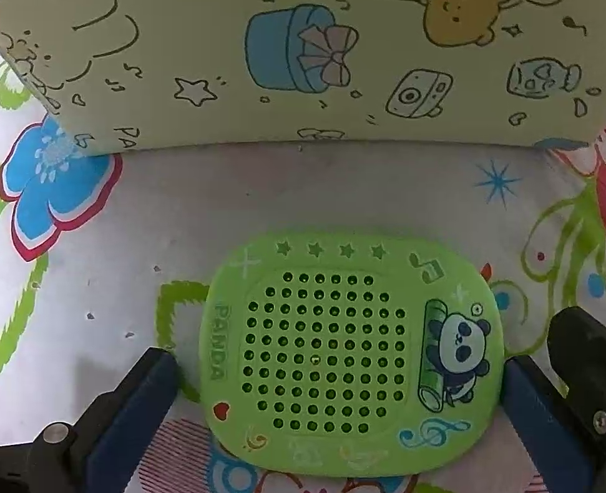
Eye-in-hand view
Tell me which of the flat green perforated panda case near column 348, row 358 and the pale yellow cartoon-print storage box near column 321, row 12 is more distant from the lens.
flat green perforated panda case
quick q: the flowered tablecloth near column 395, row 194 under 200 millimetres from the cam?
Yep.
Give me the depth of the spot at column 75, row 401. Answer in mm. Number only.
112
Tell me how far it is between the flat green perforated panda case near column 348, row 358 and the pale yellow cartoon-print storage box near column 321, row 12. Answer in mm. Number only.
91
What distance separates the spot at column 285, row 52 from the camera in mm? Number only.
89
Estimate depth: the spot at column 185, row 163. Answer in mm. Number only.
138
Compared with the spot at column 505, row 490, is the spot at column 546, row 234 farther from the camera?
Yep.
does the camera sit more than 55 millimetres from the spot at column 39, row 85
Yep.
